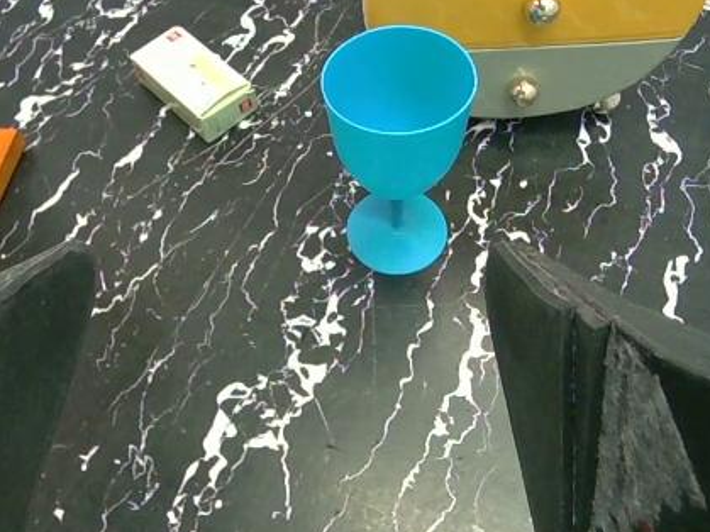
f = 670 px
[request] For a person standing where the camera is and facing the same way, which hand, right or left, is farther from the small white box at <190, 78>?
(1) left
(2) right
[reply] (2)
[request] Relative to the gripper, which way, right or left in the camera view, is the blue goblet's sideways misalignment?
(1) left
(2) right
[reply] (2)
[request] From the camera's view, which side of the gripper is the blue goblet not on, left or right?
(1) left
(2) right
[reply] (1)
